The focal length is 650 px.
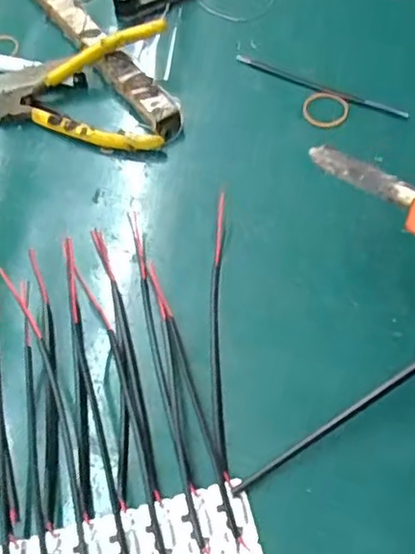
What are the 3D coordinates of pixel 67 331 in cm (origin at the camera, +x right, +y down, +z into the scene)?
(-8.7, 3.5, 40.7)

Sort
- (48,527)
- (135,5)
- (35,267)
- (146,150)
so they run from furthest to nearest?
(135,5)
(146,150)
(35,267)
(48,527)

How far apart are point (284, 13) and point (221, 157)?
156 mm

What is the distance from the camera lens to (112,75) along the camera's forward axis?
1.685 ft

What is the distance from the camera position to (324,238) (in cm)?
43.2

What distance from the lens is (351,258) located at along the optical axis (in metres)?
0.420

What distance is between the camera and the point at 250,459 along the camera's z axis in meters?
0.359

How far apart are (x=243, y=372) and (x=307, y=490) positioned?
81 mm

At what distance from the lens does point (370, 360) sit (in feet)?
1.263

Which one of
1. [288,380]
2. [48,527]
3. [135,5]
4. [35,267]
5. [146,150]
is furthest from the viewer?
[135,5]

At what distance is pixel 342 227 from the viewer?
0.435 meters

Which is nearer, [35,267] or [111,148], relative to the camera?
[35,267]

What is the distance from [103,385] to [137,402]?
23 mm

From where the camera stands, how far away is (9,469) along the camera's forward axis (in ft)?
1.206

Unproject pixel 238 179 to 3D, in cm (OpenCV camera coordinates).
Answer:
(2.2, -6.9, 46.5)

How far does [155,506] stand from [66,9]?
40.6 cm

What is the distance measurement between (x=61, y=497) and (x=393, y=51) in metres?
0.409

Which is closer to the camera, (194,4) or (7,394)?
(7,394)

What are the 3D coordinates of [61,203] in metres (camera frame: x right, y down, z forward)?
(-0.103, -0.051, 0.463)

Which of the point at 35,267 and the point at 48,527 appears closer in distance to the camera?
the point at 48,527

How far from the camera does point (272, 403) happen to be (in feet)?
1.247

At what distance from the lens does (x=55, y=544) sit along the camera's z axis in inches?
13.41

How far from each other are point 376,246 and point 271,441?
0.147m
